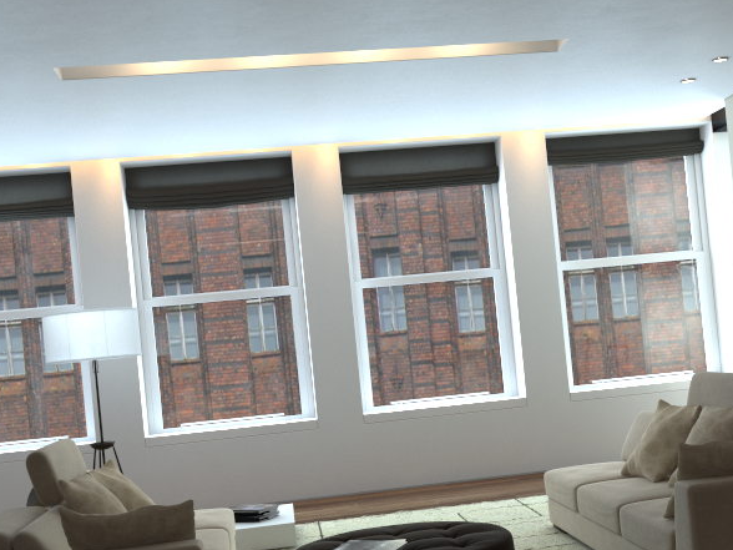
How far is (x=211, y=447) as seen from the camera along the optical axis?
30.8 feet

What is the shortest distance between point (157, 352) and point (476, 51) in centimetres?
432

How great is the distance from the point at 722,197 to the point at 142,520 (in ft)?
23.4

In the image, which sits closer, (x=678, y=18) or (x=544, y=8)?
(x=544, y=8)

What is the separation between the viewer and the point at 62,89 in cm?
689

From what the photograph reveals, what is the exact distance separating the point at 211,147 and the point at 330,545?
4763 mm

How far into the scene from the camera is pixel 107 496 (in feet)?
16.9

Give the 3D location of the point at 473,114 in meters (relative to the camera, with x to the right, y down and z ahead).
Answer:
(0.84, -1.26, 8.70)

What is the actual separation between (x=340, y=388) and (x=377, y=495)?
0.97 m

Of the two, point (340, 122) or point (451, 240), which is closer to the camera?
point (340, 122)

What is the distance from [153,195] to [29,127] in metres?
1.93

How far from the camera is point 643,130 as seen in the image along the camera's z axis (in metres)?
10.1

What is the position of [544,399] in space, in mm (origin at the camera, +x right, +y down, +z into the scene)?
(1570, 1102, 9655)

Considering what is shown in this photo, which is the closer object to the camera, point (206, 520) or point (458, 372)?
point (206, 520)

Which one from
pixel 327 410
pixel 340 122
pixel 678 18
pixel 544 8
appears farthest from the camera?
pixel 327 410

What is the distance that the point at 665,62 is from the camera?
749 cm

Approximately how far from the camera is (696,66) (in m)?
7.68

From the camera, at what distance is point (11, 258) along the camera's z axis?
9.75 meters

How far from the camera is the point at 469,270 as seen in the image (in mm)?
10050

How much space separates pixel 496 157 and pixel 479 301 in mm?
1310

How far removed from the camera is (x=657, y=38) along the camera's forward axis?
6.80 metres

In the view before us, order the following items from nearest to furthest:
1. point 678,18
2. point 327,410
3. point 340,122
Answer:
point 678,18, point 340,122, point 327,410

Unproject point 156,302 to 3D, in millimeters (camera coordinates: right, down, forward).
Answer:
(-1821, 244, 9774)
